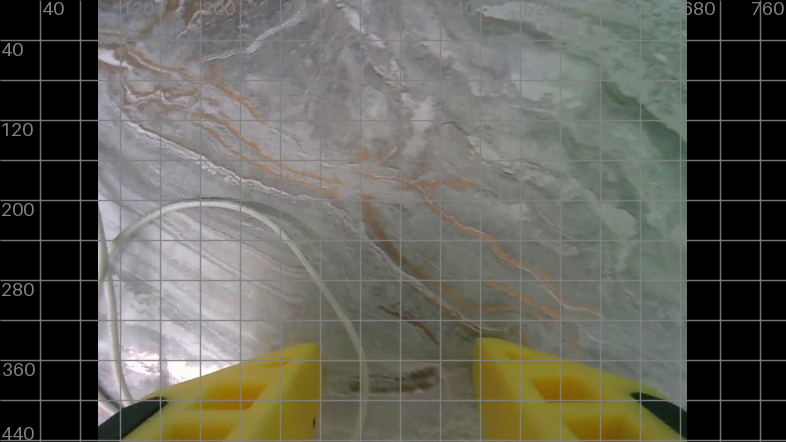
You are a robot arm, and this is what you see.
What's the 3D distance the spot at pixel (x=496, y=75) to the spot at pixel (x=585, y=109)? 26 millimeters
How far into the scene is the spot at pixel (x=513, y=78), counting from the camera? 97 millimeters
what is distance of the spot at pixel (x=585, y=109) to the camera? 98 millimeters
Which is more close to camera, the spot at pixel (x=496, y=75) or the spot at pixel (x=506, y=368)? The spot at pixel (x=506, y=368)
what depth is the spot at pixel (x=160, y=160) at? 94 millimeters
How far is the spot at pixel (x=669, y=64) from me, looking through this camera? 98 millimeters
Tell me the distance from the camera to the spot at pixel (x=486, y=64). 97 millimeters
